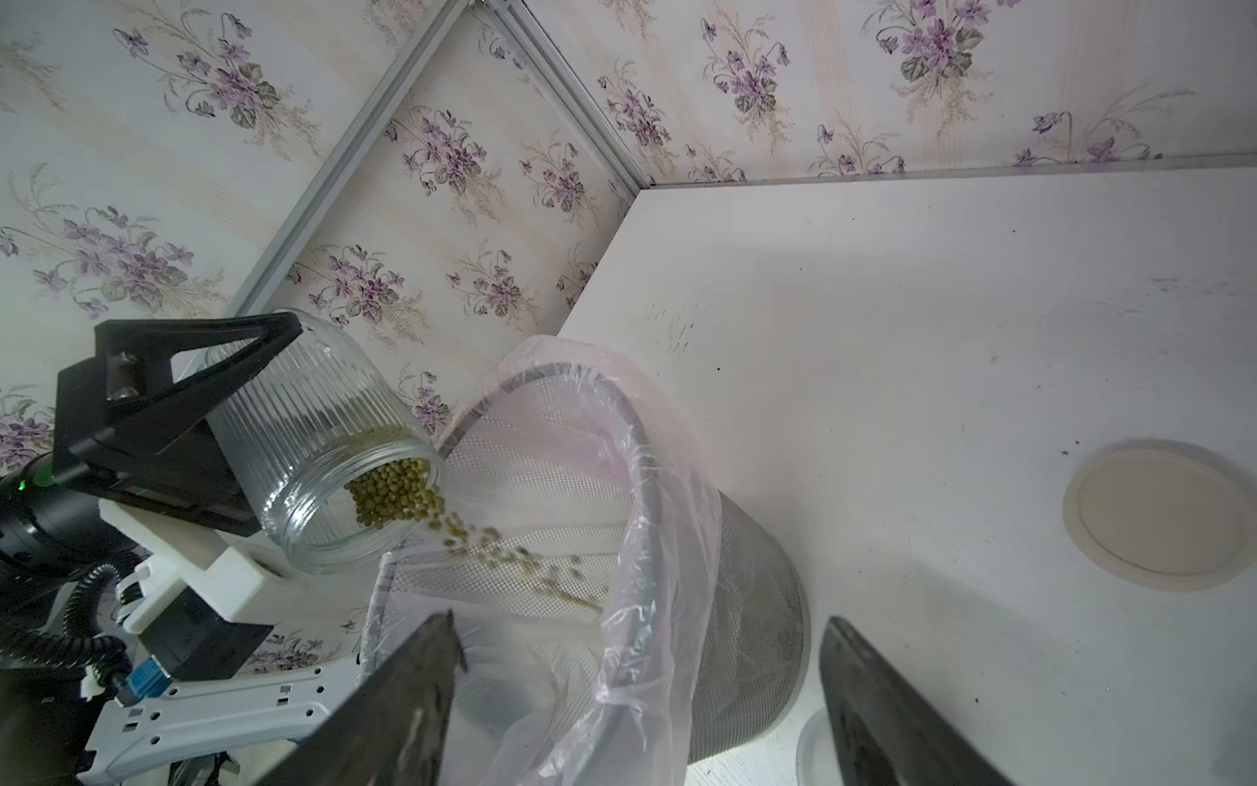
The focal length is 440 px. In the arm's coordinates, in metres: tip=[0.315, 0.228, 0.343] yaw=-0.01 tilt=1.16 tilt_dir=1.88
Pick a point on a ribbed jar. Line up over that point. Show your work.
Ribbed jar: pixel (312, 435)
Going straight down, the gripper lands at: (903, 692)
Gap right in the image ~ -0.174 m
Gap up in the image ~ 0.088 m
Image right, in the arm's axes = (cos(yaw), sin(yaw)) = (cos(-0.01), sin(-0.01)) = (1.000, -0.010)
Image up, in the arm's axes = (-sin(yaw), cos(yaw)) = (0.010, 1.000)
Move = gap right * image right + gap up * image up = -0.174 * (1.000, -0.010) + 0.088 * (0.010, 1.000) = (-0.173, 0.090) m
Target = tip + move = (0.315, 0.228) + (-0.173, 0.090) = (0.142, 0.318) m
Distance to move = sqrt((-0.173)**2 + 0.090**2) = 0.195 m
Lined up to begin with (within 0.02 m)? 0.195 >= 0.02, so no
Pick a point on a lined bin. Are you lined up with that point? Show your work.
Lined bin: pixel (749, 614)
Going straight down, the gripper lands at: (903, 692)
Gap right in the image ~ -0.066 m
Gap up in the image ~ 0.039 m
Image right, in the arm's axes = (cos(yaw), sin(yaw)) = (cos(-0.01), sin(-0.01)) = (1.000, -0.010)
Image up, in the arm's axes = (-sin(yaw), cos(yaw)) = (0.010, 1.000)
Move = gap right * image right + gap up * image up = -0.066 * (1.000, -0.010) + 0.039 * (0.010, 1.000) = (-0.066, 0.040) m
Target = tip + move = (0.315, 0.228) + (-0.066, 0.040) = (0.249, 0.268) m
Distance to move = sqrt((-0.066)**2 + 0.040**2) = 0.077 m
Lined up (within 0.02 m)? 0.077 >= 0.02, so no
